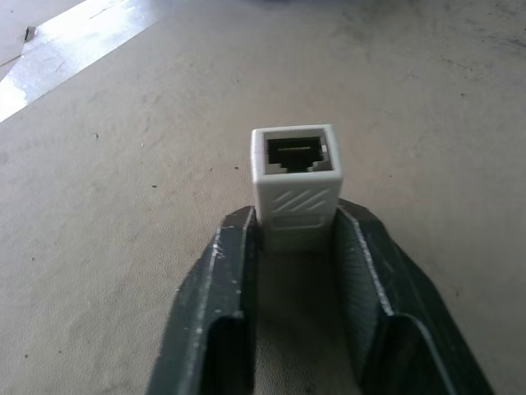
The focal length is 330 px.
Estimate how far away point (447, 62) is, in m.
0.146
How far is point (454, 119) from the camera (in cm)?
12.5
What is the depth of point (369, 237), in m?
0.077
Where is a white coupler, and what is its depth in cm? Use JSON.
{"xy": [294, 183], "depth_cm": 7.9}
